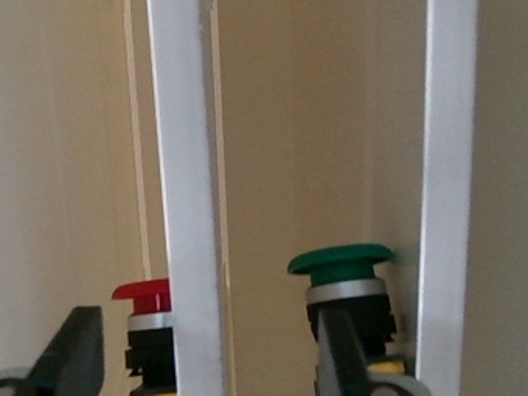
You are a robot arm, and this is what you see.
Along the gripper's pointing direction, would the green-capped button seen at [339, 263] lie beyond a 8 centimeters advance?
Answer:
No.
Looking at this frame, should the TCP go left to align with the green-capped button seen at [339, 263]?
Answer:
No.
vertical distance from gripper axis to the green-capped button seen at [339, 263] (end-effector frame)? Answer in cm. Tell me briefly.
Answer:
Approximately 1.3 centimeters up.
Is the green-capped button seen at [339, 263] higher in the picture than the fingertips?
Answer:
Yes.
